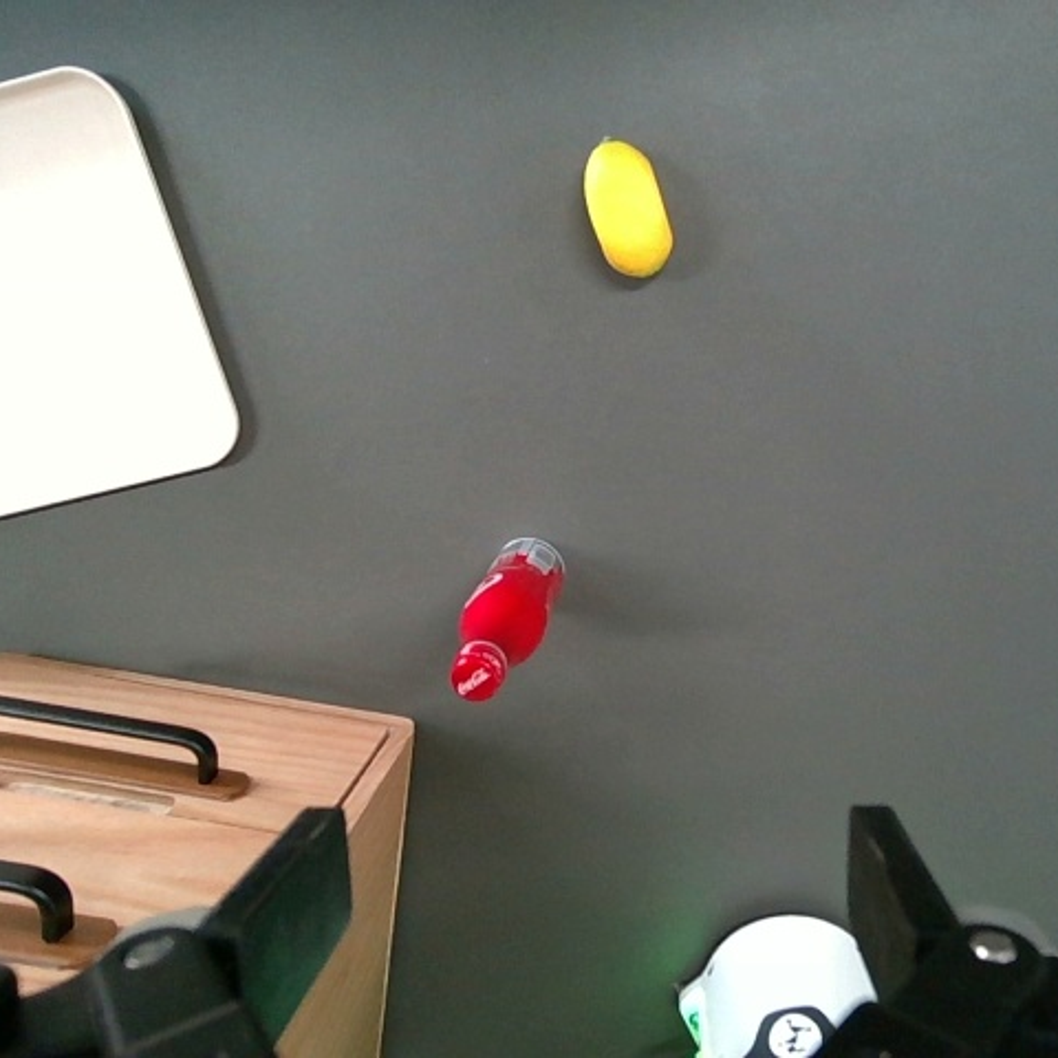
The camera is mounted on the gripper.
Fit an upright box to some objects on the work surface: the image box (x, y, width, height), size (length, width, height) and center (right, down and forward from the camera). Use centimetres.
- red bottle: [452, 538, 112, 163], [4.6, 3.8, 19.2], [-0.8, 4.6, 54.1] cm
- yellow mango: [584, 139, 90, 139], [8.0, 4.5, 6.3], [6.2, -20.1, 53.5] cm

